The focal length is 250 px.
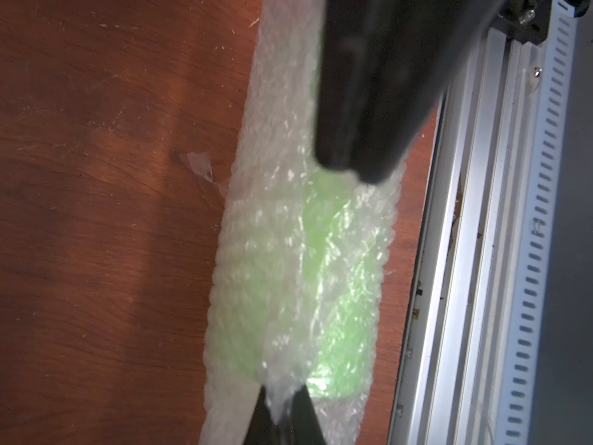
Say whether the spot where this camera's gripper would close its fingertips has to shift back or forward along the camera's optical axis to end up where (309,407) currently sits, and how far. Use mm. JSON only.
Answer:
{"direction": "back", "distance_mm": 24}

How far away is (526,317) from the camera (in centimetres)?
24.4

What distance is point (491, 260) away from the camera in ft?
0.785

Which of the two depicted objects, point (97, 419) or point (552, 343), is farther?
point (552, 343)

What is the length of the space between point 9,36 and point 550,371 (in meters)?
0.491

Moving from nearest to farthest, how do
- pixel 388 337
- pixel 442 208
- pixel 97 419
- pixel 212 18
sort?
pixel 97 419 → pixel 212 18 → pixel 388 337 → pixel 442 208

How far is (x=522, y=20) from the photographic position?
255 mm

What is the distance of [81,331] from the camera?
0.472 ft

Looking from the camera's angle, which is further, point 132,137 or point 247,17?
point 247,17

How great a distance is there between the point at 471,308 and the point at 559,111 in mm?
217

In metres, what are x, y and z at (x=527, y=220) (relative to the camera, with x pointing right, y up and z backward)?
(0.223, 0.002, -0.251)

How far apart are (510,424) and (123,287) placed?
0.341m

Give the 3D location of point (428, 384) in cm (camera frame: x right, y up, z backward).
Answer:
(11.2, -13.0, -21.5)

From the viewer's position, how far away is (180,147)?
0.543ft

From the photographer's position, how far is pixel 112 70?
15.7 centimetres

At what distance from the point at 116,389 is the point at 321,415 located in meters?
0.140

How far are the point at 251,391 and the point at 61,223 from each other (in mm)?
150

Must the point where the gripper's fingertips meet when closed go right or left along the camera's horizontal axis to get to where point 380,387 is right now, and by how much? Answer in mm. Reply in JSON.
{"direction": "right", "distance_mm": 71}

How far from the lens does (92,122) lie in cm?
15.2

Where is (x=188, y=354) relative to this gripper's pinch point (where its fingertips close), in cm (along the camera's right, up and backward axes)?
(-6.7, -2.9, -6.6)

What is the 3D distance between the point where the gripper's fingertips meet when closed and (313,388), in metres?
0.013

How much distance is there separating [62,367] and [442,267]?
284 millimetres

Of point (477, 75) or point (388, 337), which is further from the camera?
point (477, 75)

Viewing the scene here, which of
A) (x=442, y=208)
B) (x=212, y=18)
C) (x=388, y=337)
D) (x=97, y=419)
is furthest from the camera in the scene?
(x=442, y=208)

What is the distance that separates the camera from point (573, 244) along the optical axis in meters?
0.266

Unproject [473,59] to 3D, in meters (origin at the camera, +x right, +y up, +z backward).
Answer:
(0.168, 0.145, -0.248)

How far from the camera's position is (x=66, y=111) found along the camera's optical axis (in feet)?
0.487
